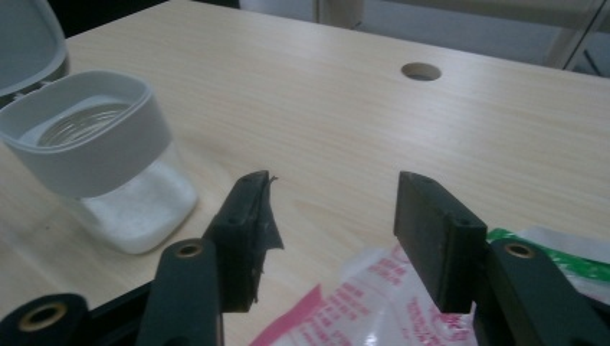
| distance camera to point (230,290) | 7.1 cm |
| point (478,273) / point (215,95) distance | 36.3 cm |
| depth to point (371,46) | 46.3 cm |
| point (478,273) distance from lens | 7.1 cm |
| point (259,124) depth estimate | 33.5 cm |
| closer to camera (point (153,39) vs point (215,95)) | point (215,95) |
